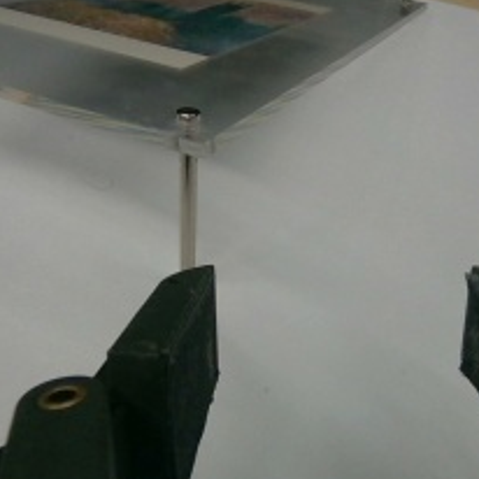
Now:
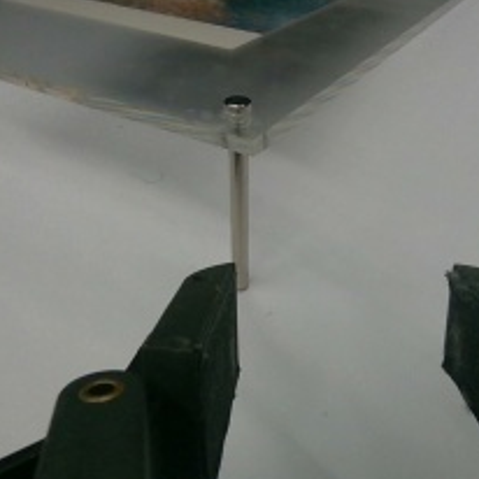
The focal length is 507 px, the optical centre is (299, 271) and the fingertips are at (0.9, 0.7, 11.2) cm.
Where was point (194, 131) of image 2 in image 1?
[149, 135]
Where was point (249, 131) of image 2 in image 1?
[199, 136]
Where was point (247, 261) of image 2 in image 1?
[194, 261]
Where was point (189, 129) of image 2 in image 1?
[144, 133]
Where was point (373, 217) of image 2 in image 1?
[313, 223]
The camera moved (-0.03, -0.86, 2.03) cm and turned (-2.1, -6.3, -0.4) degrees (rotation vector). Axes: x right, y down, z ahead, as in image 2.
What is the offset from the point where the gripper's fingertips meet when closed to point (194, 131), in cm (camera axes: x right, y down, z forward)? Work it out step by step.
In image 1: (149, 135)
Lens distortion: small, but the point shifts too little to triangulate reliably
Depth ≈ 14.4 cm
Right of the camera = (x − centre x) × depth ÷ focal length = (194 − 299) × 14.4 ÷ 507 = -3.0 cm
Down from the camera = (y − centre y) × depth ÷ focal length = (131 − 271) × 14.4 ÷ 507 = -4.0 cm
From the fingertips = (right, down, depth) − fingertips = (-3.0, -4.0, 14.4) − (0.9, 0.7, 11.2) = (-3.9, -4.7, 3.2) cm
Between the fingers? no
